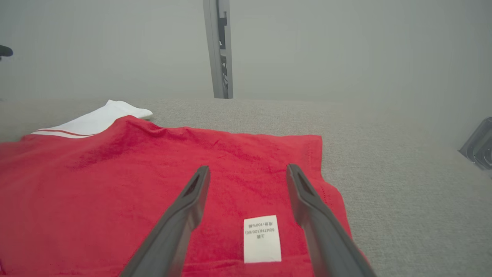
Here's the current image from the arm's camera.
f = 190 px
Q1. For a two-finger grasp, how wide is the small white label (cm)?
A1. 2.6 cm

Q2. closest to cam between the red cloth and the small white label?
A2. The small white label

